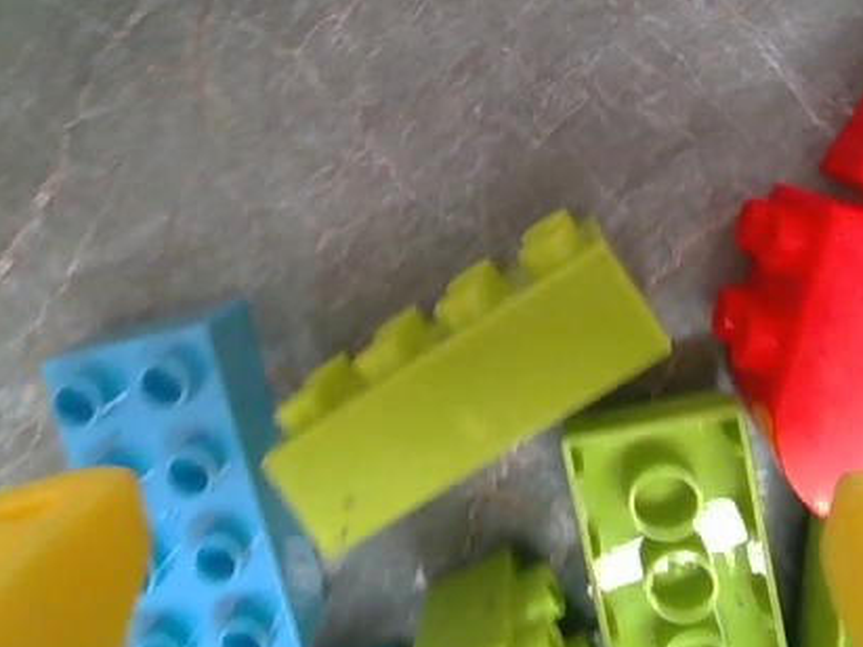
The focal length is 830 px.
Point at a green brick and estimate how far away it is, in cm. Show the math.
Location: (658, 471)
Edges: (592, 575), (766, 543)
Size in pixels = sqrt((766 - 592)^2 + (575 - 543)^2) = 177 px
True size: about 3.1 cm
Distance = focal length * true size / size in pixels = 830 * 3.1 / 177 = 14.5 cm
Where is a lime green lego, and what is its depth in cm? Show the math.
Location: (521, 345)
Edges: (282, 490), (627, 273)
Size in pixels = sqrt((627 - 282)^2 + (490 - 273)^2) = 408 px
True size: about 6.3 cm
Distance = focal length * true size / size in pixels = 830 * 6.3 / 408 = 12.8 cm
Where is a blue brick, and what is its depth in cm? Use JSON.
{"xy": [169, 400], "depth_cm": 14.0}
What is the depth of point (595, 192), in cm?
15.1
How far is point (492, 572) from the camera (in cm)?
15.4
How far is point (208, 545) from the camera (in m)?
0.141
